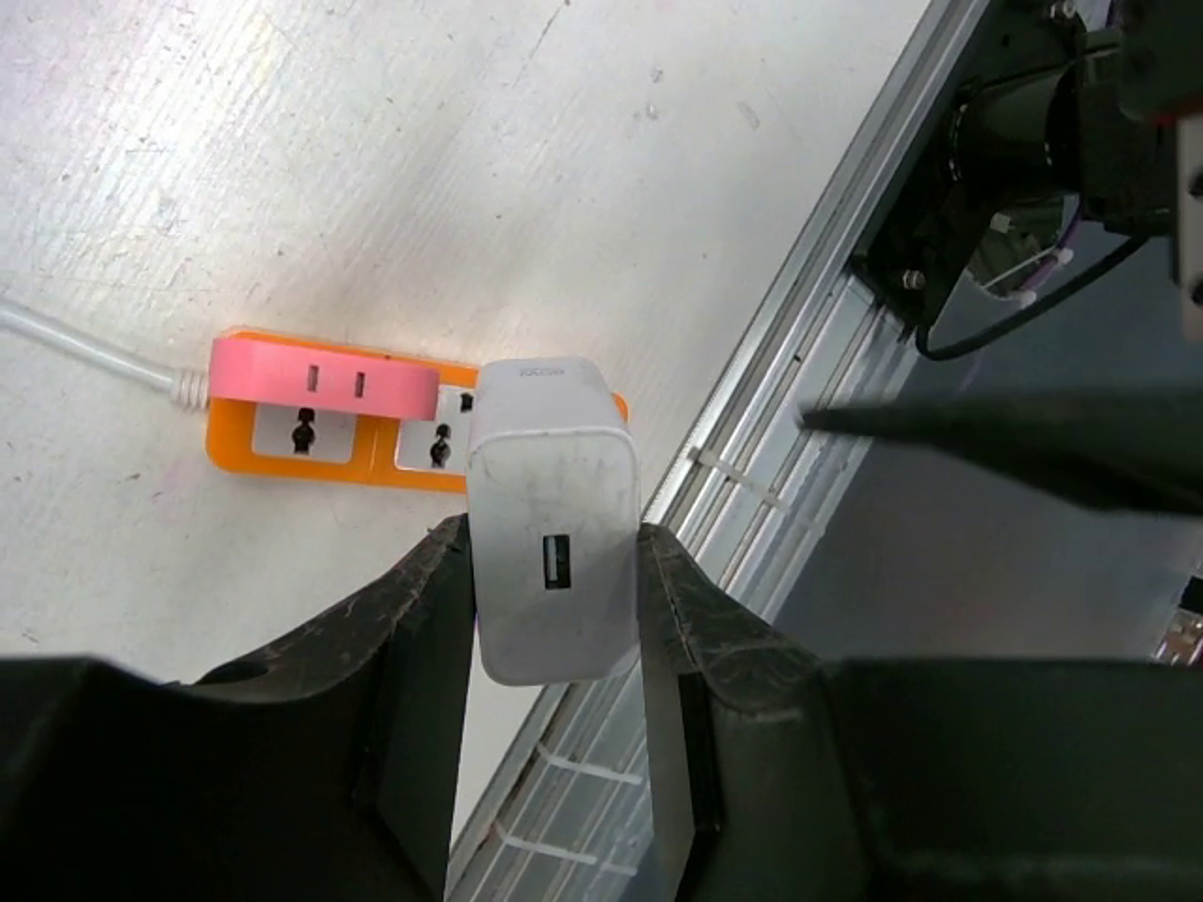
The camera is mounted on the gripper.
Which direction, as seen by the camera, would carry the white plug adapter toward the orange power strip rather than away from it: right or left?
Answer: left
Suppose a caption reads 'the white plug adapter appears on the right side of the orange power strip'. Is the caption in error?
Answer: no
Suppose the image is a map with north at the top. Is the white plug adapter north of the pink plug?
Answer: no
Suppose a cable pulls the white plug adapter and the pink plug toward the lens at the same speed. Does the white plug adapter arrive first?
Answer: yes
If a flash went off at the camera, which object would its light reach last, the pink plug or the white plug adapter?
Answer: the pink plug
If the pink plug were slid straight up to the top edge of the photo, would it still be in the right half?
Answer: no
